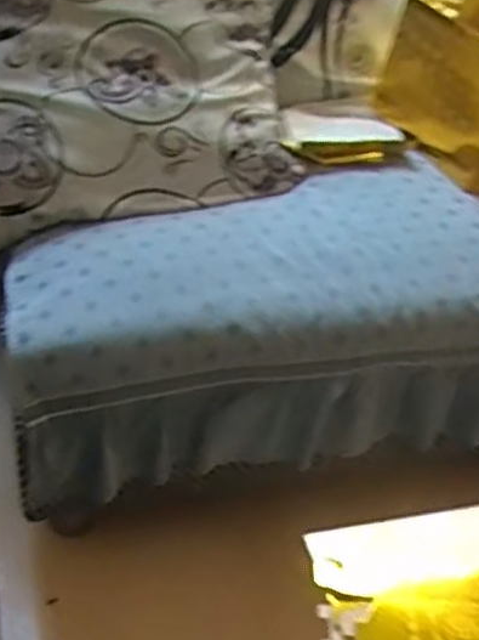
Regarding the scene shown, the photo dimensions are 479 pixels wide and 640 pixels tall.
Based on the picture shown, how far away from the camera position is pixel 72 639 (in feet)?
4.129

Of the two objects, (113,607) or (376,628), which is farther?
(113,607)

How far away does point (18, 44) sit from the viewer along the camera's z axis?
4.043 ft

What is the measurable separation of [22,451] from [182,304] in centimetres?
32.2

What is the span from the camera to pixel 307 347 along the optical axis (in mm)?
1129

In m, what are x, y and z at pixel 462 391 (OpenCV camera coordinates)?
(0.338, 0.108, 1.241)

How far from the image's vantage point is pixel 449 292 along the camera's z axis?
3.811 ft

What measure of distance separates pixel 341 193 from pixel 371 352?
0.297 m

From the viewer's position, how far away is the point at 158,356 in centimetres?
107.8

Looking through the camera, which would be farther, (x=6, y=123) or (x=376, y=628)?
(x=6, y=123)

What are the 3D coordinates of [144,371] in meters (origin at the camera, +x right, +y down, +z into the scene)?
(-0.129, 0.069, 1.087)

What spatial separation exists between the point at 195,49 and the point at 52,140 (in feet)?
0.952

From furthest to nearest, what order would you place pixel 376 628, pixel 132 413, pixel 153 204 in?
pixel 153 204 → pixel 132 413 → pixel 376 628

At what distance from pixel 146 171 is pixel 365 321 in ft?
1.367

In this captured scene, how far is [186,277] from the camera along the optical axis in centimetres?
111.7

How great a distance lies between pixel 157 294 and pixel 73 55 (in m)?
0.438

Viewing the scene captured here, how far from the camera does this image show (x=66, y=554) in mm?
1275

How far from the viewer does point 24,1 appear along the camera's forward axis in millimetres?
1245

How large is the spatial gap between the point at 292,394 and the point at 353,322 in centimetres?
13.7

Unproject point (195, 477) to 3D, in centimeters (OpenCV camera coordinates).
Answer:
(-6.8, 24.2, 124.2)

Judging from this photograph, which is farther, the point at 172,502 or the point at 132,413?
the point at 172,502

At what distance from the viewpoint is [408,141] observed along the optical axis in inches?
56.17

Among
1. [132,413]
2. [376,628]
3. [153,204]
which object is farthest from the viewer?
[153,204]
